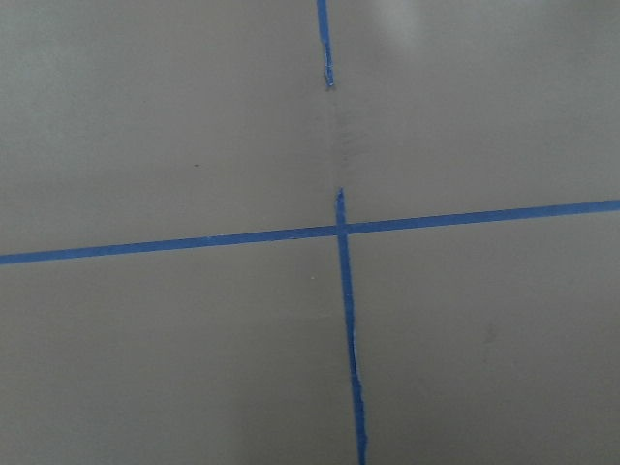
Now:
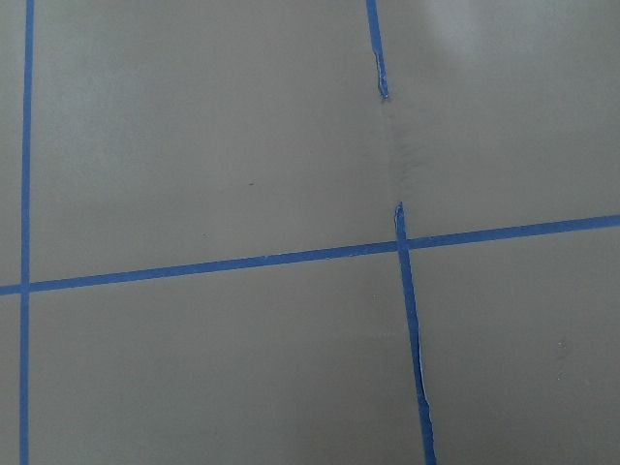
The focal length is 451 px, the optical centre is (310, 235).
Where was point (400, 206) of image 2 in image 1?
[341, 192]
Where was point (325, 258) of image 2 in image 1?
[266, 240]
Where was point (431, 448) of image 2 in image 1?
[361, 426]
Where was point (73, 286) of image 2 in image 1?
[11, 262]
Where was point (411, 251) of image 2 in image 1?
[349, 235]
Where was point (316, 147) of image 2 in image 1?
[262, 131]
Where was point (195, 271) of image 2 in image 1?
[136, 250]
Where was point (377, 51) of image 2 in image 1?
[325, 40]
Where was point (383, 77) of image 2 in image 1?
[330, 66]
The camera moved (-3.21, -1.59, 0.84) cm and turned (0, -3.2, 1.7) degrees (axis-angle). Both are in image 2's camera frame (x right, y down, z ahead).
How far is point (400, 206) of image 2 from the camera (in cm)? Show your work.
Same point in image 1: (341, 192)
Lens distortion: small
With the camera's turn undone = (341, 192) rotated by (0, 3.2, -1.7) degrees = (365, 190)
Shift in x = 365 - 400 = -35 px
Pixels from centre = 365 - 310 = 55 px
Depth = (focal length × move right - pixels from centre × move ahead) / shift = (451 × (-3.21) - 55 × 0.84) / (-35) = (-1447.71 - 46.2) / (-35) = -1493.91 / (-35) = 42.7 cm
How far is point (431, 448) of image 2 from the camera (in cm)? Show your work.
Same point in image 1: (361, 426)
Lens distortion: small
With the camera's turn undone = (361, 426) rotated by (0, 3.2, -1.7) degrees = (392, 426)
Shift in x = 392 - 431 = -39 px
Pixels from centre = 392 - 310 = 82 px
Depth = (focal length × move right - pixels from centre × move ahead) / shift = (451 × (-3.21) - 82 × 0.84) / (-39) = (-1447.71 - 68.88) / (-39) = -1516.59 / (-39) = 38.9 cm
